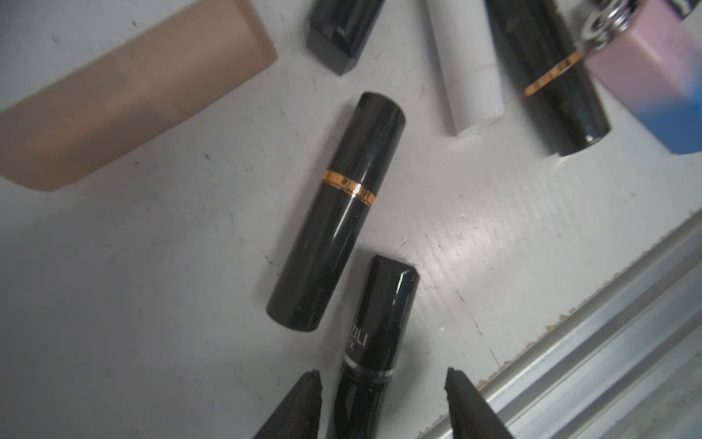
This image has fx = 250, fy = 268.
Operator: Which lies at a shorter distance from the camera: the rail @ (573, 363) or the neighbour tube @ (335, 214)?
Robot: neighbour tube
